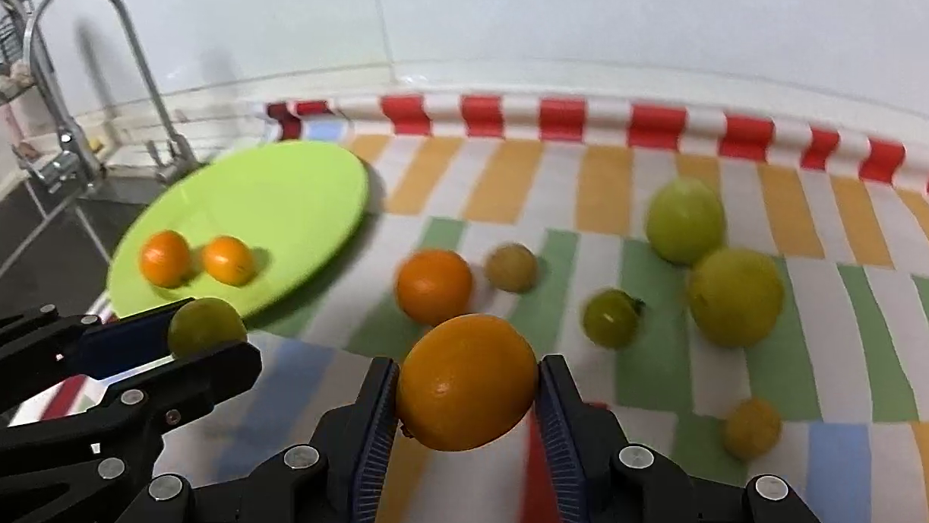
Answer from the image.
Could you tell me the width of the small dull yellow-brown fruit in millimetres?
=> 29 millimeters
how far away is the stem seen at x=638, y=308 from the small dull yellow-brown fruit seen at x=512, y=267
Use millimetres.
=> 70 millimeters
Which one is closer to the lens, the stem or the small dull yellow-brown fruit, in this image?
=> the stem
